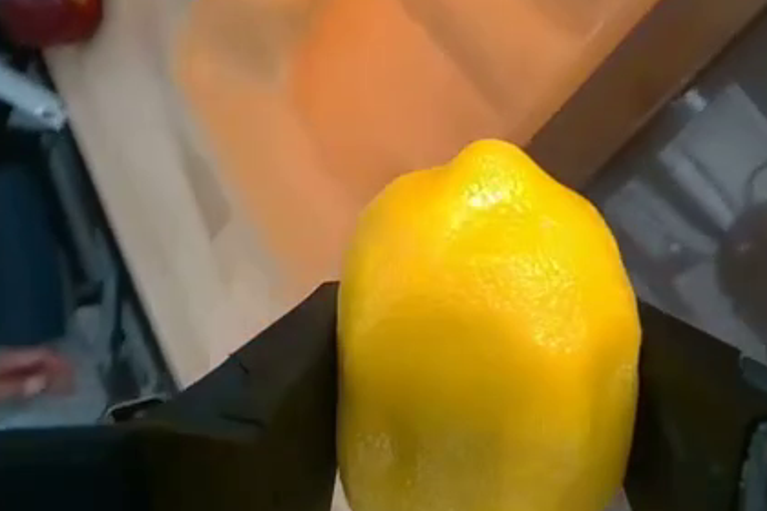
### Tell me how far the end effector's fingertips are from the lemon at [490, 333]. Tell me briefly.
The lemon at [490, 333] is 0.034 m away.

